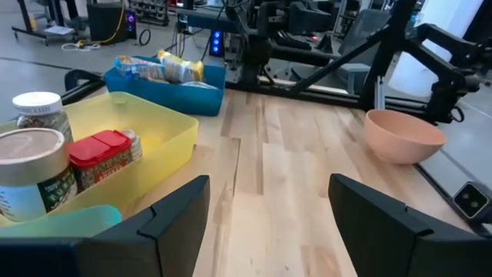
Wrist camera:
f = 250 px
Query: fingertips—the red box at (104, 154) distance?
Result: approx. 231 mm
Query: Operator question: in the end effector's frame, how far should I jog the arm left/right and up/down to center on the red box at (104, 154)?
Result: left by 167 mm; down by 50 mm
